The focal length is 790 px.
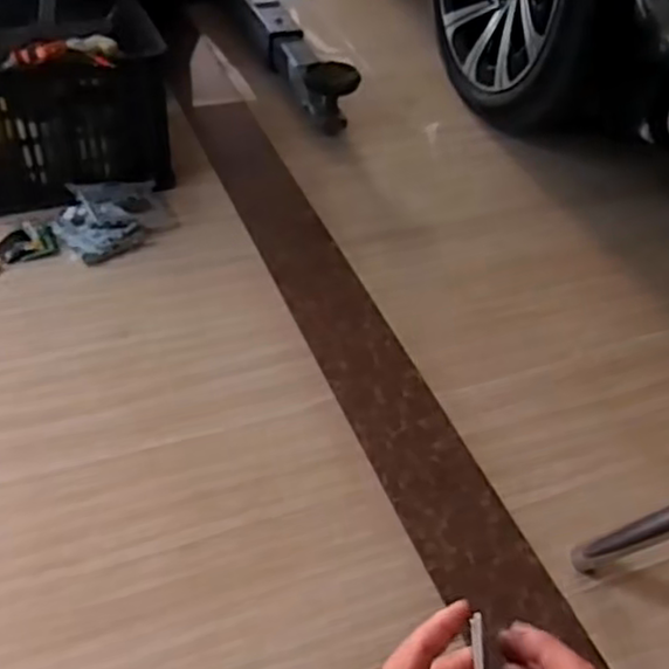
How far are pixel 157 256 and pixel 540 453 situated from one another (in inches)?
30.60

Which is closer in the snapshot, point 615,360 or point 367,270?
point 615,360

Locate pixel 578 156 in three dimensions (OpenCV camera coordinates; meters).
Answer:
(0.557, -0.407, 1.807)

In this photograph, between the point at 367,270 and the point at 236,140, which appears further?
the point at 236,140

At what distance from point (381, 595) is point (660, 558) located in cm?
42.7

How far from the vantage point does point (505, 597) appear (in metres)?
1.007

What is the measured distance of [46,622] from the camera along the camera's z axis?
961 mm

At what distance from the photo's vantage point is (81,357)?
125.5 cm

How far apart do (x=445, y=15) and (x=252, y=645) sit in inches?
64.24

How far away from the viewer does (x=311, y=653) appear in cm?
96.3

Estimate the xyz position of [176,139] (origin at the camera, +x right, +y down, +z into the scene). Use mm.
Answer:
(-361, -443, 1833)

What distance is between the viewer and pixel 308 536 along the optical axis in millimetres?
1076

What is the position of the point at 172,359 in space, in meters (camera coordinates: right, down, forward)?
(-0.260, 0.041, 1.278)

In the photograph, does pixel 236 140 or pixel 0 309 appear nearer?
pixel 0 309

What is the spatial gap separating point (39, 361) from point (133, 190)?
481 millimetres

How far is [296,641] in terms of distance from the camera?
3.187ft

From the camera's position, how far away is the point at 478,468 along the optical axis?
118.7 centimetres

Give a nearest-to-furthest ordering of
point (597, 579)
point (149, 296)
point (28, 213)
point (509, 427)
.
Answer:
point (597, 579), point (509, 427), point (149, 296), point (28, 213)

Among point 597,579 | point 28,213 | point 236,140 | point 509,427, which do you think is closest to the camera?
point 597,579

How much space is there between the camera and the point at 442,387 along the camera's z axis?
133.5 cm

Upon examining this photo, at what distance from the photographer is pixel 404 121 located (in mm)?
2334

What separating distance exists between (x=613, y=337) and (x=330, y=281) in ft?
1.696

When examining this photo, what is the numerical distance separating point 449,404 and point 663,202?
0.772m
